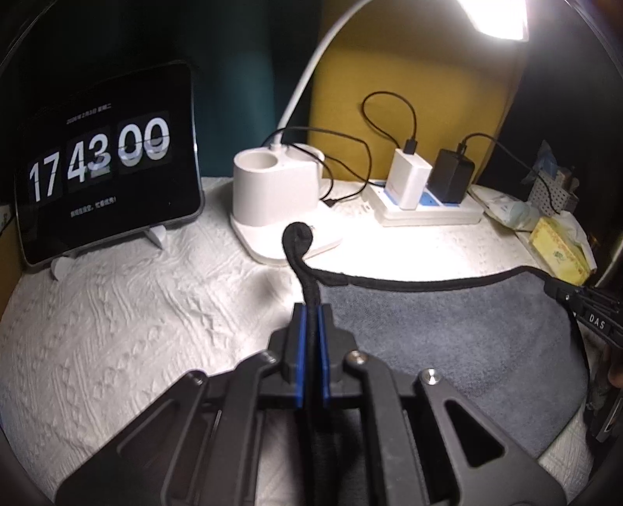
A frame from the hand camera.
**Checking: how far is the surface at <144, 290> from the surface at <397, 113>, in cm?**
Roughly 33.3 centimeters.

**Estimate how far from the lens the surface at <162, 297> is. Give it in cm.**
That's 16.3 centimeters.

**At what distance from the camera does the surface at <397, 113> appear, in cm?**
24.9 centimeters, roughly.

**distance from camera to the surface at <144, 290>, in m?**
Depth: 0.164 meters.

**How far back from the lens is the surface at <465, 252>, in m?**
0.254 meters, roughly.

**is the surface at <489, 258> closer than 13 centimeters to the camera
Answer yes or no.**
no

